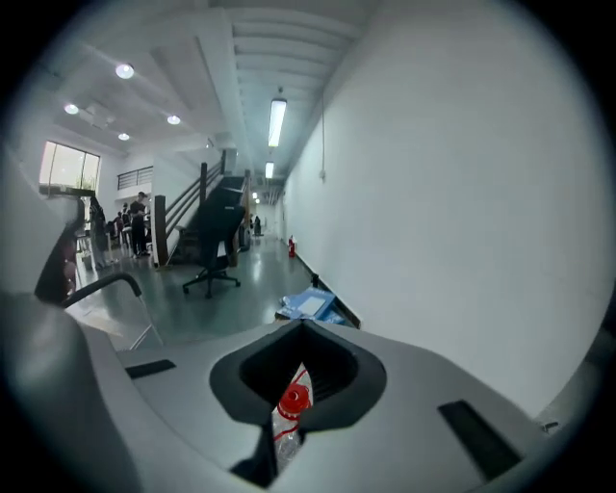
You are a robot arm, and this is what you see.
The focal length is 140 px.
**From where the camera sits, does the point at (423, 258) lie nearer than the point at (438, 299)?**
no

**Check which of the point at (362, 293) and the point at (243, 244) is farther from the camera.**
That's the point at (243, 244).

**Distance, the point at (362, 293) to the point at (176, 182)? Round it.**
Just about 378 cm.

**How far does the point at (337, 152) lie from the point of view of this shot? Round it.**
The point at (337, 152) sits about 120 cm away.

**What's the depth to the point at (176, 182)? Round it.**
The depth is 230 cm.

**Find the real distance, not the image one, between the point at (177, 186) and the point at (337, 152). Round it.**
My estimate is 324 cm.

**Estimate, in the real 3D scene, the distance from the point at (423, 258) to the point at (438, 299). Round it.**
They're about 18 cm apart.

